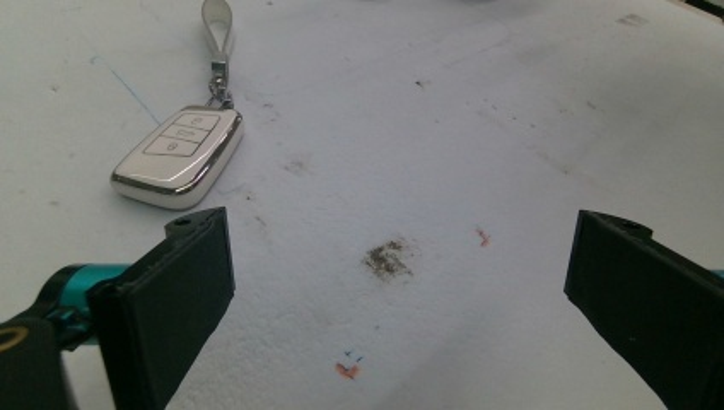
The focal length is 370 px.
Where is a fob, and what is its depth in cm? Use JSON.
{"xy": [169, 169], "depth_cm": 17.1}
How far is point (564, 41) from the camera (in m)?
0.377
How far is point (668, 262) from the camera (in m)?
0.069
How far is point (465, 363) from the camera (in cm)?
15.3
